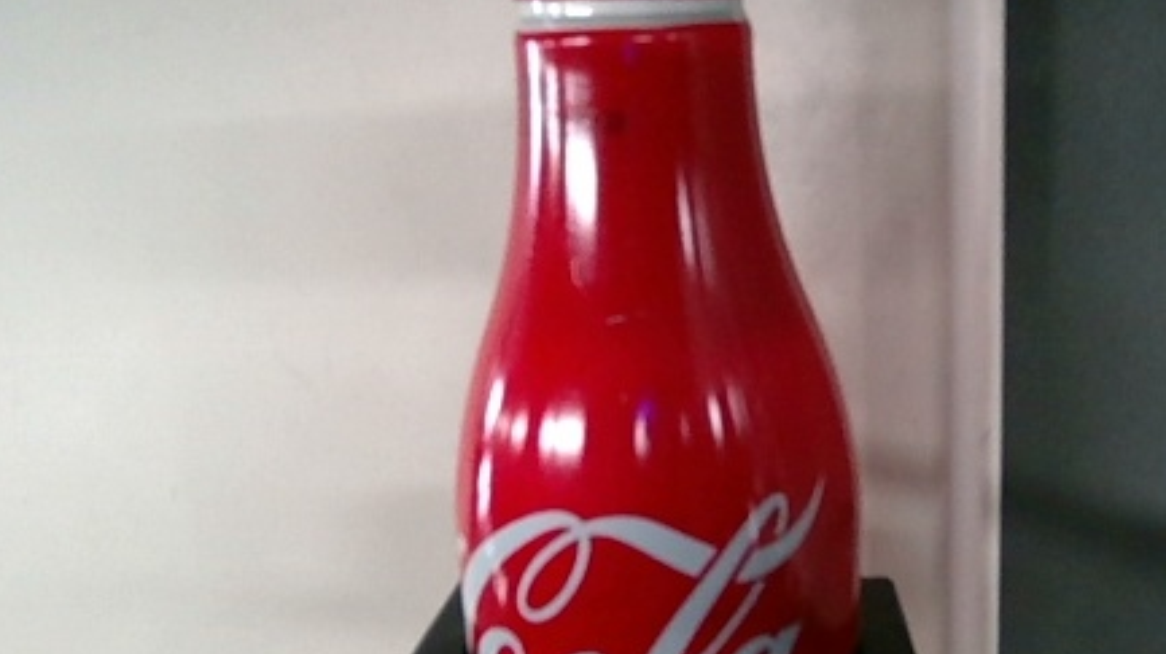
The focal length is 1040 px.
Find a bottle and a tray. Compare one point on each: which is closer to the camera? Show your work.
Bottle: pixel (658, 515), depth: about 11.2 cm
Tray: pixel (187, 17), depth: about 21.1 cm
Depths: 11.2 < 21.1
Answer: bottle
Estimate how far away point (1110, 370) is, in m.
0.173
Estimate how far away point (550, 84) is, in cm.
11.2
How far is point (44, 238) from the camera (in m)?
0.235
